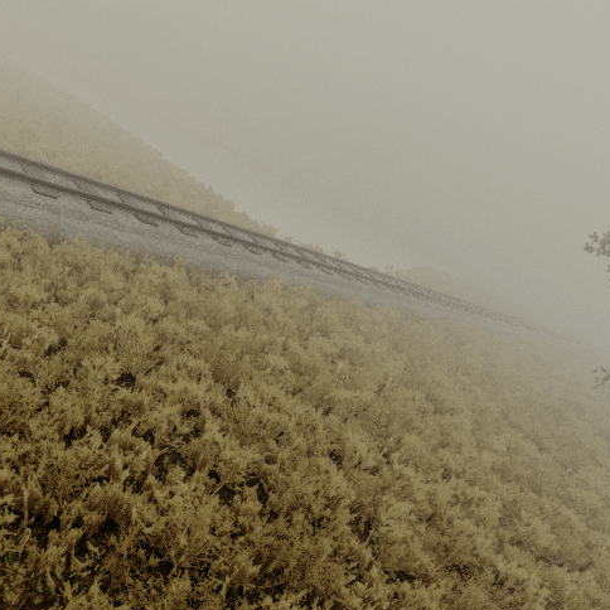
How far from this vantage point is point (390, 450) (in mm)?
7171

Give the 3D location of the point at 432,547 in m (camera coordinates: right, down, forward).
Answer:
(1.68, 3.22, 5.21)

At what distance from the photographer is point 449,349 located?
1421cm

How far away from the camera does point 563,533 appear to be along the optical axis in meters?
7.04

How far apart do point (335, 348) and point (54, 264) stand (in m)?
6.15

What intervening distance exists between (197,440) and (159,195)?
509 inches

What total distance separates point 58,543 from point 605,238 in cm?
1491

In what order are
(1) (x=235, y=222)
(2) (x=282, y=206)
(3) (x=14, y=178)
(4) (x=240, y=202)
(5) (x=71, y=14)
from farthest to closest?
(5) (x=71, y=14), (2) (x=282, y=206), (4) (x=240, y=202), (1) (x=235, y=222), (3) (x=14, y=178)

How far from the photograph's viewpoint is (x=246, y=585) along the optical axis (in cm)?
367

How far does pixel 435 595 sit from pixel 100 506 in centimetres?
348

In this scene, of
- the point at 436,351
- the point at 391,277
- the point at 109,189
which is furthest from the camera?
the point at 391,277

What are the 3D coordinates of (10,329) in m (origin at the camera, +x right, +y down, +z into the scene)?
(-3.84, 0.32, 4.94)

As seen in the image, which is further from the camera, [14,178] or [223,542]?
[14,178]

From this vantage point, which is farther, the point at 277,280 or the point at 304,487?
the point at 277,280

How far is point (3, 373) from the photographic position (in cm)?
388

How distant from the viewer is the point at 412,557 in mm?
4725

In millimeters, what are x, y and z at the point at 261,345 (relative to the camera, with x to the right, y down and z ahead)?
(-883, 830, 7918)

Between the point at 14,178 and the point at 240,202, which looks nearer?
the point at 14,178

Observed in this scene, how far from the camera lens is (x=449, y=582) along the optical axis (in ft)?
15.3

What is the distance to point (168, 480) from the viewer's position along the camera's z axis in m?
4.35

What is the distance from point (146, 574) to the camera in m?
3.09
